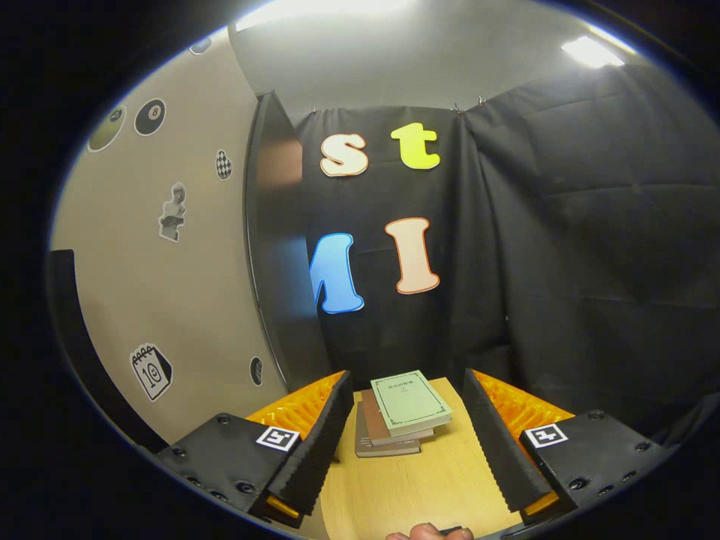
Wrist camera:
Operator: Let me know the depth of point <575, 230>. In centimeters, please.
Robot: 46.1
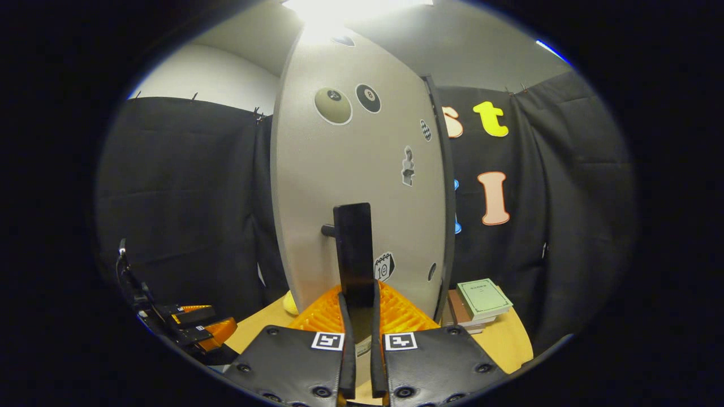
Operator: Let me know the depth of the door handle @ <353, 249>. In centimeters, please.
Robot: 10.9
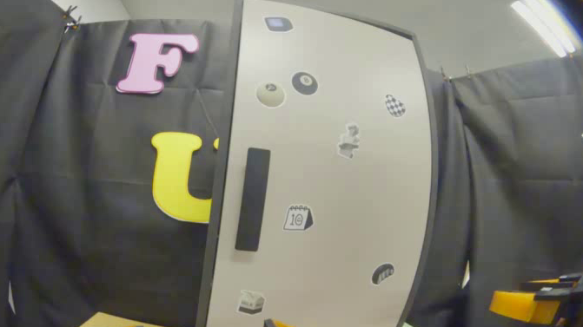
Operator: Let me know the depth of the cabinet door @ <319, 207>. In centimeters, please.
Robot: 39.6
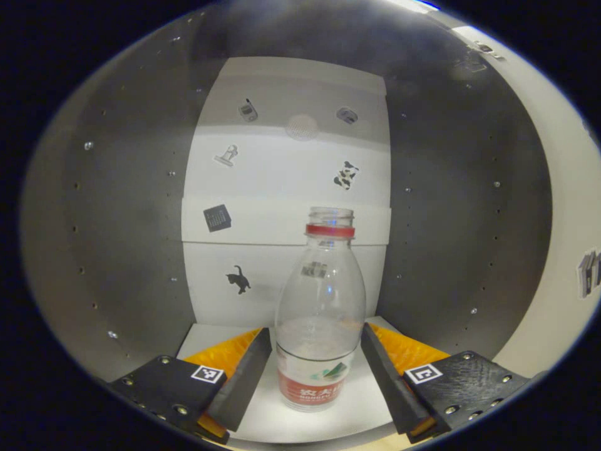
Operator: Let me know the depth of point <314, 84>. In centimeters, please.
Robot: 31.6
